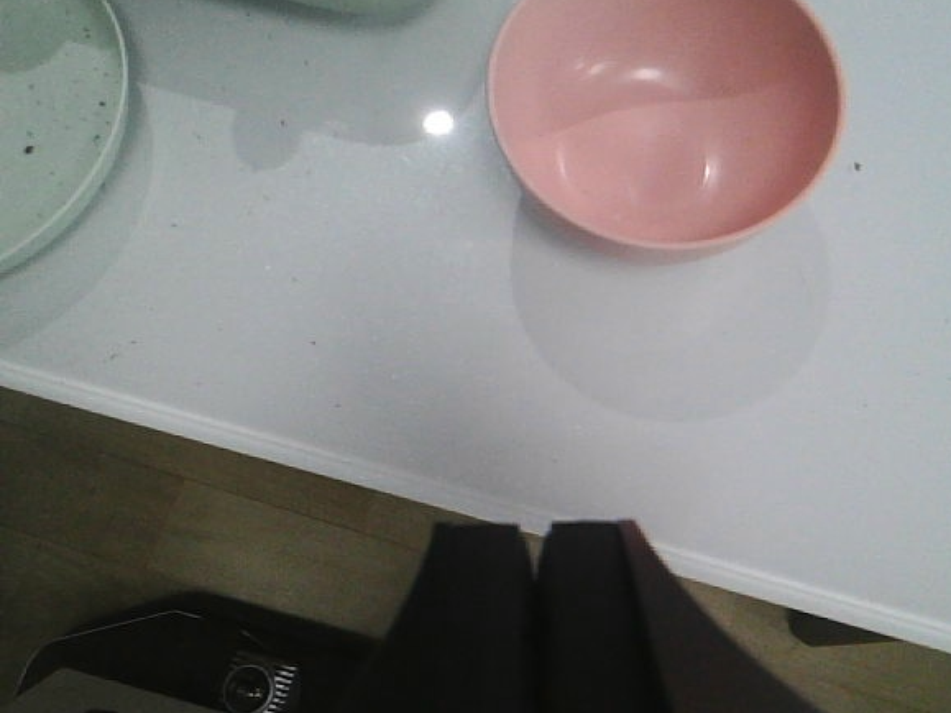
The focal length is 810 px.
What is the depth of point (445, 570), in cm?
9.5
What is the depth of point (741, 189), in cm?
34.0
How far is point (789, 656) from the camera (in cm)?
102.4
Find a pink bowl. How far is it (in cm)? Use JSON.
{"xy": [669, 117], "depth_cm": 35.5}
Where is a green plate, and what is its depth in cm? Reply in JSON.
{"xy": [63, 56], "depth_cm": 37.0}
